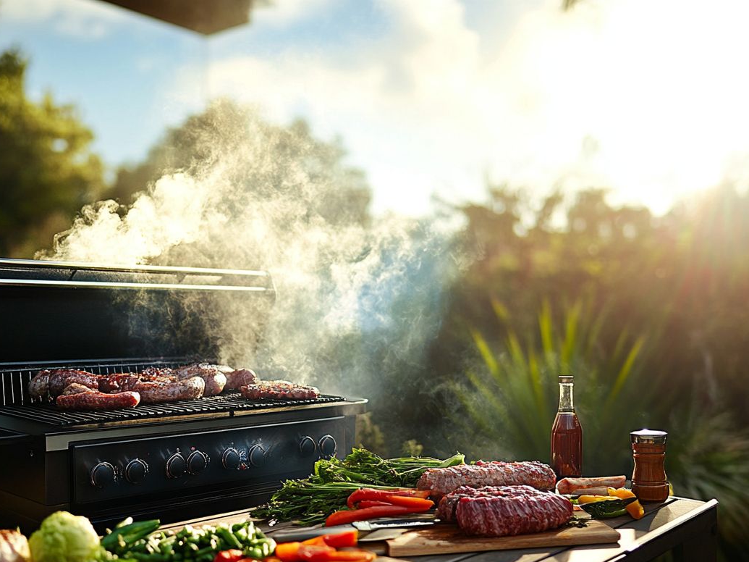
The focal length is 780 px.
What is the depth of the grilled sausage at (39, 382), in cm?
368.2
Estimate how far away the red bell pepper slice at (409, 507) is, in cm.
239.1
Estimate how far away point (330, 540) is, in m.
2.05
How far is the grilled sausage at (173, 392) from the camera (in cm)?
368.8
